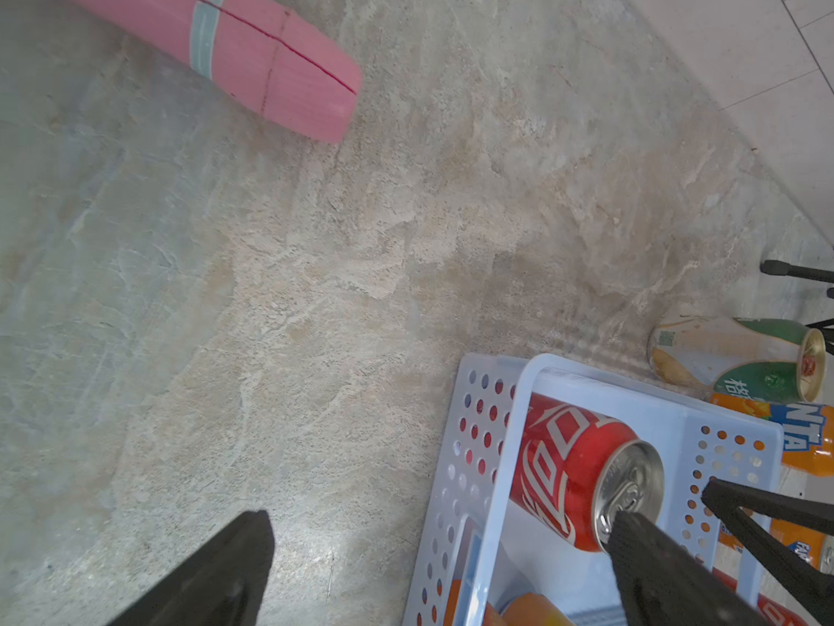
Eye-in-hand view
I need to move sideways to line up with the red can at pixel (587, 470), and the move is 66mm right.
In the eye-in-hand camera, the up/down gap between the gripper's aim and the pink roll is 120mm up.
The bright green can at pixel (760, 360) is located 306mm from the end effector's fingertips.
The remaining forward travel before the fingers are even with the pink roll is 121mm.
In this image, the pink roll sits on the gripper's left.
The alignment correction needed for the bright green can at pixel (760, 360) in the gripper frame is 243mm right and 67mm down.
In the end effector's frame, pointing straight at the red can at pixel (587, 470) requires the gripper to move down.
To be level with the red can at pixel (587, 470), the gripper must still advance 58mm.
